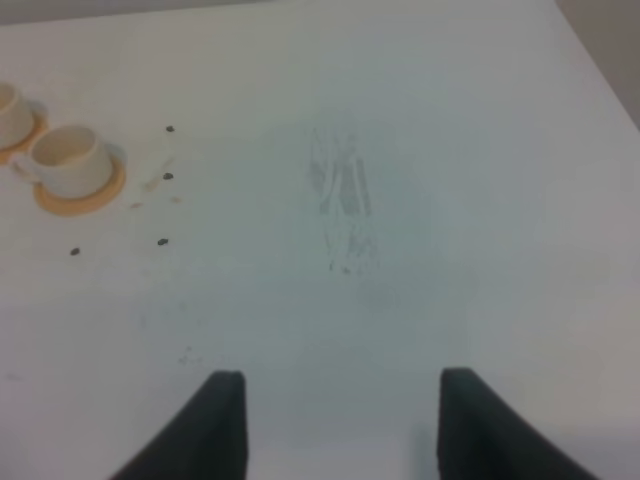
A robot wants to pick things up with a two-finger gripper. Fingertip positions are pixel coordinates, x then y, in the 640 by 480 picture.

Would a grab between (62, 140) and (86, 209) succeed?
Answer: Yes

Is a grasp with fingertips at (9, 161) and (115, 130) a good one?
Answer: No

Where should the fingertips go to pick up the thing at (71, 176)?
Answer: [[17, 185], [124, 158]]

